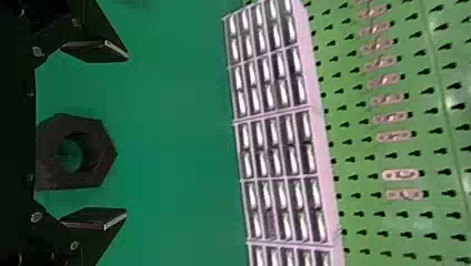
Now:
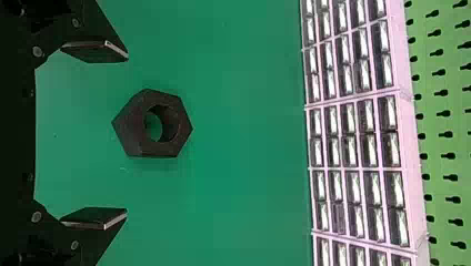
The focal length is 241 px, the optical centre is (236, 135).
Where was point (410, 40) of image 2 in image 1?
[317, 63]
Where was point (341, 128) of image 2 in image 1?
[266, 140]
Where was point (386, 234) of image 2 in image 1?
[309, 233]
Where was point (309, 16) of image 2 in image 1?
[233, 36]
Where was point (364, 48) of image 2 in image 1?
[282, 69]
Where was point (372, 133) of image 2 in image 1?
[293, 145]
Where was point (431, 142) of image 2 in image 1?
[338, 149]
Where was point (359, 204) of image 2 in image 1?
[286, 209]
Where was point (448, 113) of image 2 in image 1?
[347, 124]
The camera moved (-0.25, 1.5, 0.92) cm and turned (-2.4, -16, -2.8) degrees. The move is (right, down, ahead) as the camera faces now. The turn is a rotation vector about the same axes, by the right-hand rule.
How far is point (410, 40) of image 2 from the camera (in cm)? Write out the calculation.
Same point in image 1: (317, 63)
Lens distortion: small
Without the rotation = (317, 63) rotated by (2.4, 16, 2.8) degrees = (409, 46)
Shift in y = 46 - 40 = 6 px, too small to triangulate
Depth by eye ≈ 61.7 cm
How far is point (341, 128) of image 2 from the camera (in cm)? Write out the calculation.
Same point in image 1: (266, 140)
Lens distortion: small
Without the rotation = (266, 140) rotated by (2.4, 16, 2.8) degrees = (339, 133)
Shift in y = 133 - 128 = 5 px, too small to triangulate
Depth by eye ≈ 57.9 cm
